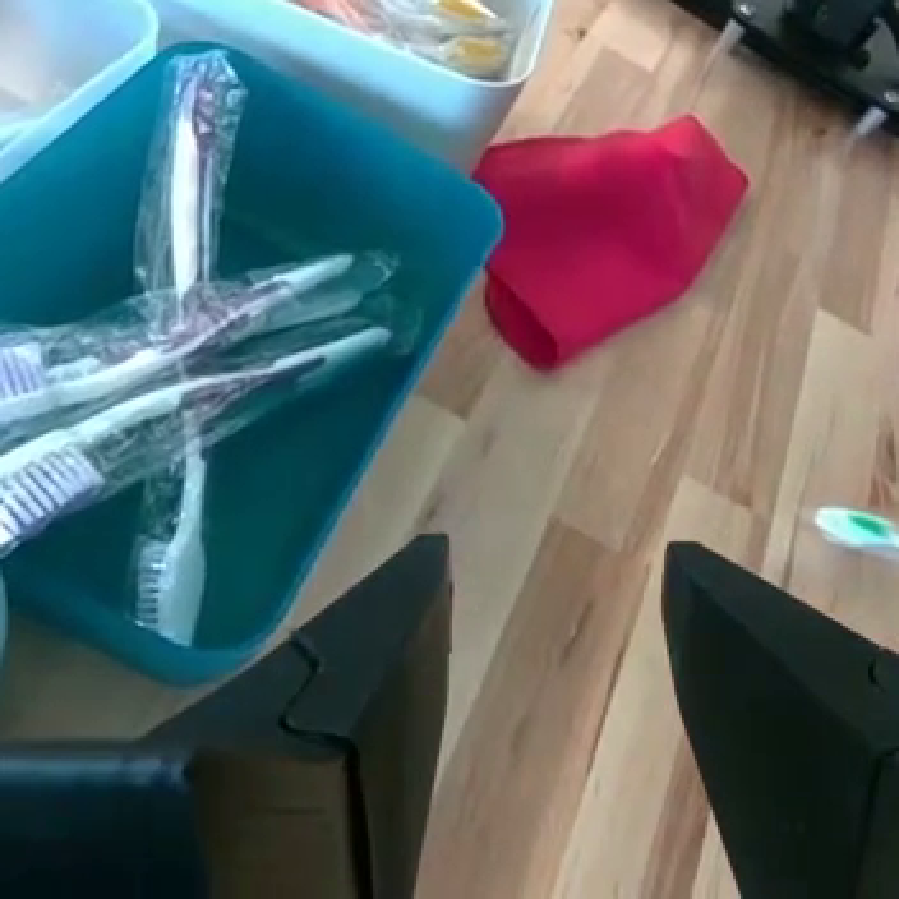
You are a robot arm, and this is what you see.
The lateral and vertical move bringing the gripper in line with the teal plastic bin at column 343, row 223 is 6 cm left and 3 cm up.
The approach depth from the fingertips to the teal plastic bin at column 343, row 223 is about 23 cm.
